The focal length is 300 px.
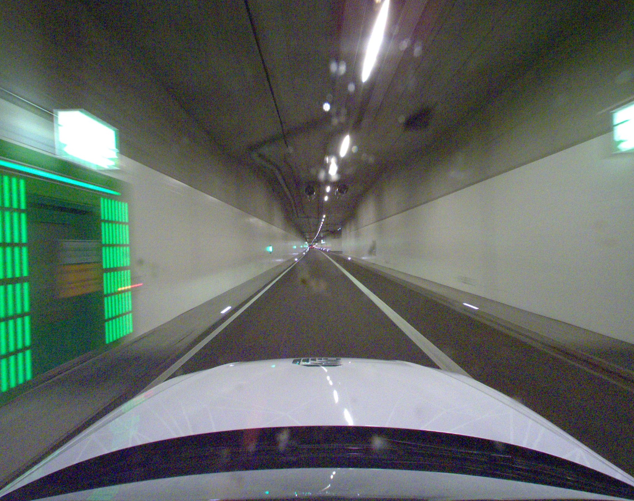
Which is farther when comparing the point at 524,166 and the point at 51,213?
the point at 524,166

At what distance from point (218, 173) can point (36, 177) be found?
6.66m

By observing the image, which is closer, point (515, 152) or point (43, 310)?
point (43, 310)

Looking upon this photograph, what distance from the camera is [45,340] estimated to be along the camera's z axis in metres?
3.40

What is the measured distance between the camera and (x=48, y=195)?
3425mm

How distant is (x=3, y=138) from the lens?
2.94m

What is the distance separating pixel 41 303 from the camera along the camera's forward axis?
134 inches

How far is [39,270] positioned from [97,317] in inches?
44.5

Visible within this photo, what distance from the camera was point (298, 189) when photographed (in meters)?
23.6

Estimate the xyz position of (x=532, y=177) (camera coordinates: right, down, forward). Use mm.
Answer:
(4308, -1448, 5984)

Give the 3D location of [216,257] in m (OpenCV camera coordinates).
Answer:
(-3.11, 0.20, 9.16)

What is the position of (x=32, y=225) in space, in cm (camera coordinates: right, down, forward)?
(-317, -28, 326)

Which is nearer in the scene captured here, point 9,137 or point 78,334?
point 9,137

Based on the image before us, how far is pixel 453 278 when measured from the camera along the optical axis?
974cm

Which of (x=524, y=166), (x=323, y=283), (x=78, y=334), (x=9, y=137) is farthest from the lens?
(x=323, y=283)

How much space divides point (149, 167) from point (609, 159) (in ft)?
25.0

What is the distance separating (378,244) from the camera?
21.2 meters

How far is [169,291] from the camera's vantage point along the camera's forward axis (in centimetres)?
617

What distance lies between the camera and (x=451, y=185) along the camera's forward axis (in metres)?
9.51

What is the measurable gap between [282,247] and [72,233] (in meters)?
22.6

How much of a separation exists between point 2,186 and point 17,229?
44 centimetres

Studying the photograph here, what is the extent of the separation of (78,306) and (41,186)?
6.07 feet

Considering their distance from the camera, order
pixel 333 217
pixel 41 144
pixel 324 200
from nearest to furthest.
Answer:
pixel 41 144, pixel 324 200, pixel 333 217
